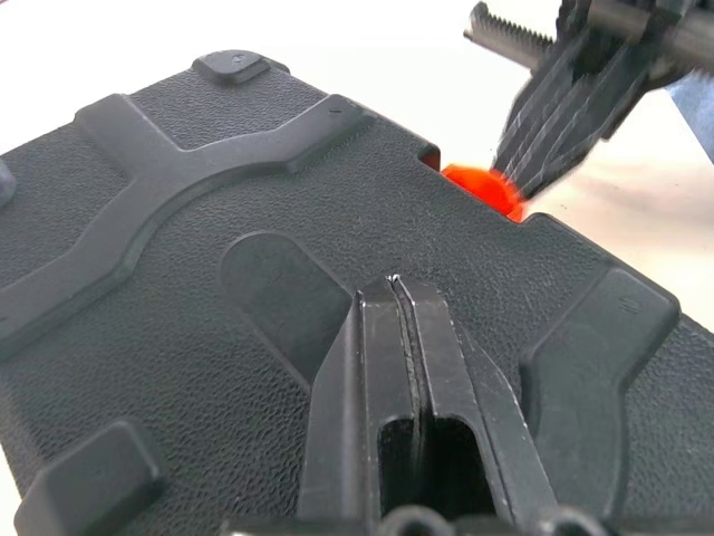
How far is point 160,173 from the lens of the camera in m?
0.128

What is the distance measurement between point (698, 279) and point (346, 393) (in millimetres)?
175

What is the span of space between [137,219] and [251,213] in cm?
3.0

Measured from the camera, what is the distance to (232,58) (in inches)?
6.34

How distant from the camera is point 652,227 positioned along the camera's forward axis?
0.619ft

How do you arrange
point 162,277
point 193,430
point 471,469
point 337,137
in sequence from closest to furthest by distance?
point 471,469
point 193,430
point 162,277
point 337,137

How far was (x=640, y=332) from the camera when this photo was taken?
0.098 m

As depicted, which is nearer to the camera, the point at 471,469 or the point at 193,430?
the point at 471,469

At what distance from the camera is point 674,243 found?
0.183m

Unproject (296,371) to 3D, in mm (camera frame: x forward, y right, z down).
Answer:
(96, -13, 22)

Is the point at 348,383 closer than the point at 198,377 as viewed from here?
Yes

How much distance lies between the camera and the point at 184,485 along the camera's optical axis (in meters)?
0.084

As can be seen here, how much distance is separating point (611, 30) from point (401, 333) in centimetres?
13.2

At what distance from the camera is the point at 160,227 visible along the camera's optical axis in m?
0.119

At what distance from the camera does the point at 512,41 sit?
0.173 metres

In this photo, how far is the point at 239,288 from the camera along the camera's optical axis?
0.110m

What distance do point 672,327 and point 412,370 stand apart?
7.4cm

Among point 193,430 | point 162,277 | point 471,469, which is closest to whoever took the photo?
point 471,469

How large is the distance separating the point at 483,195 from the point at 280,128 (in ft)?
0.217

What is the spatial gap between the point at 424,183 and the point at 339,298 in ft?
0.146

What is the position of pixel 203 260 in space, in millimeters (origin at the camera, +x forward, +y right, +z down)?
(114, -40, -2)

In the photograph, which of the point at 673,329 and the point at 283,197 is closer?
the point at 673,329

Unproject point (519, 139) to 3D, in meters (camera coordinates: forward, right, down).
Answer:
(0.144, 0.053, -0.043)
